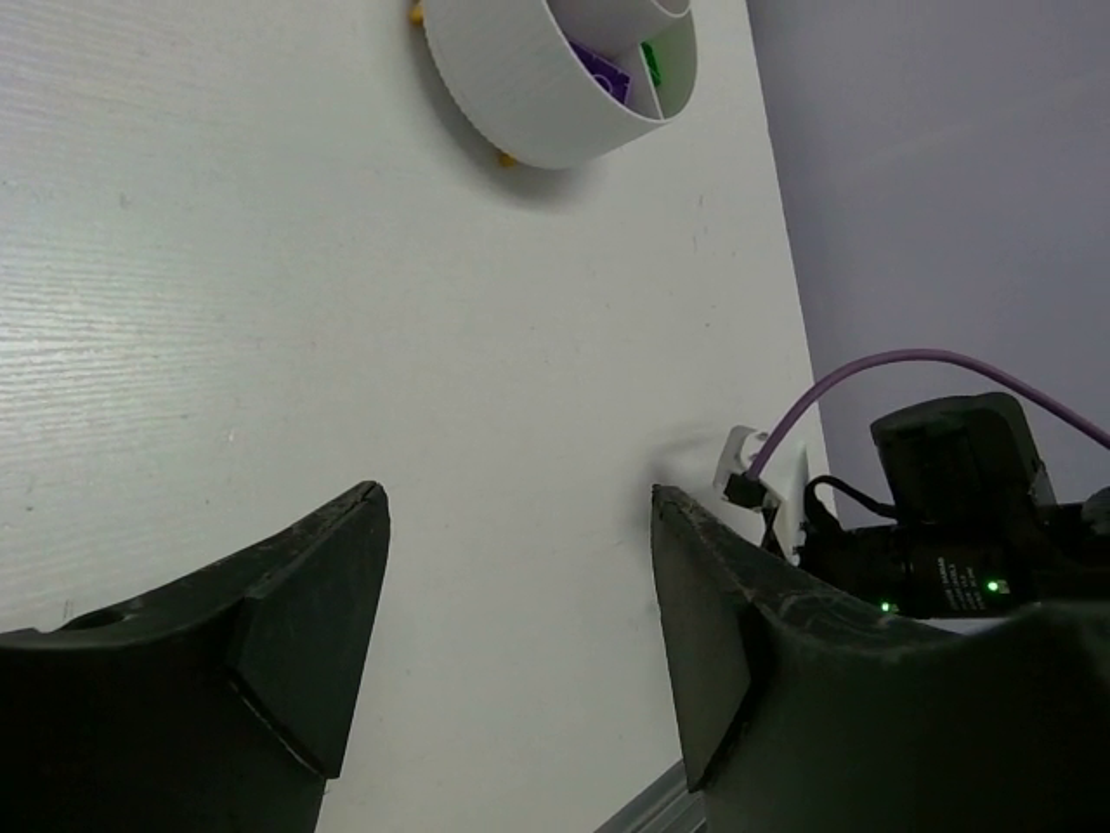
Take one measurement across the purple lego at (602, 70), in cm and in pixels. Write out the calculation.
True size ≈ 4.0 cm
Opposite edges: (570, 43), (628, 92)
Apparent size = √((628 - 570)² + (92 - 43)²) = 76 px
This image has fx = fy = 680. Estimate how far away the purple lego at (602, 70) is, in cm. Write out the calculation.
Distance from the camera = focal length × true size / apparent size = 680 × 4.0 / 76 = 35.8 cm
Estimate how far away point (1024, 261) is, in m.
0.610
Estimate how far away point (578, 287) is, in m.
0.444
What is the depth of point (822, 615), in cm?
7.7
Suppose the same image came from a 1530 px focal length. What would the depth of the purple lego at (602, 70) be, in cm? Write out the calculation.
Distance from the camera = focal length × true size / apparent size = 1530 × 4.0 / 76 = 80.5 cm
